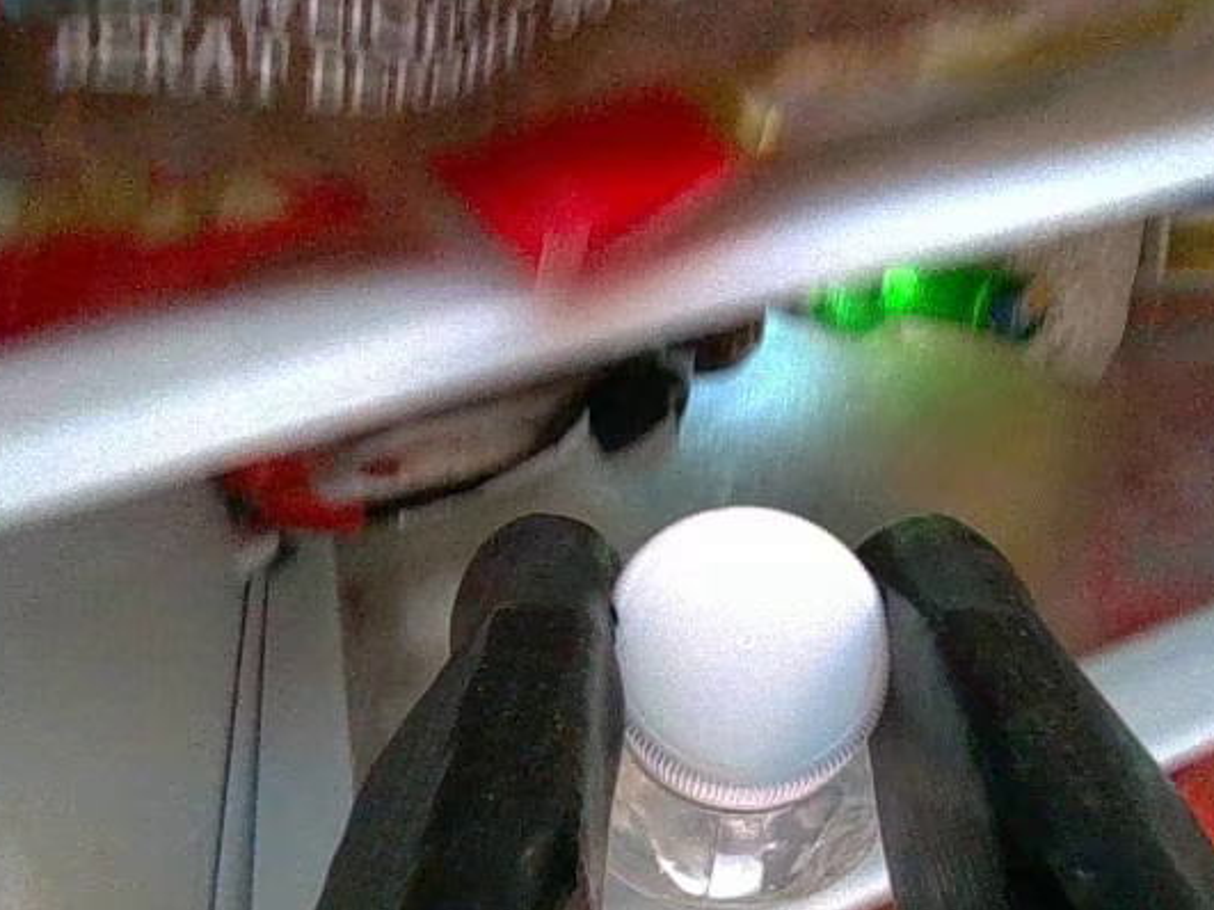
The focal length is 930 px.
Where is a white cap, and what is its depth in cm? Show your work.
Location: (751, 623)
Endpoints: (745, 507), (759, 809)
Size in the image = √((759 - 745)² + (809 - 507)²) = 302 px
Real size ≈ 2.9 cm
Distance from the camera = focal length · real size / size in the image = 930 · 2.9 / 302 = 8.9 cm
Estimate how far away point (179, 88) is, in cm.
9.2
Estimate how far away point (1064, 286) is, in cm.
39.1
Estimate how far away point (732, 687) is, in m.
0.087
